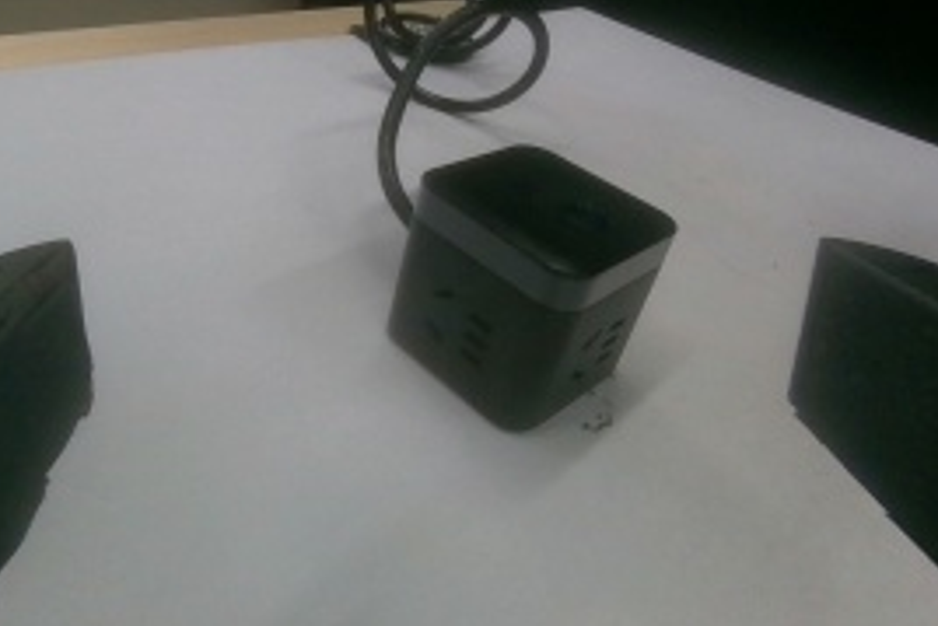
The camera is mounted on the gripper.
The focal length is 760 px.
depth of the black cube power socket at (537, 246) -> About 19.6 centimetres
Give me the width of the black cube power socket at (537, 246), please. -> About 7.1 centimetres
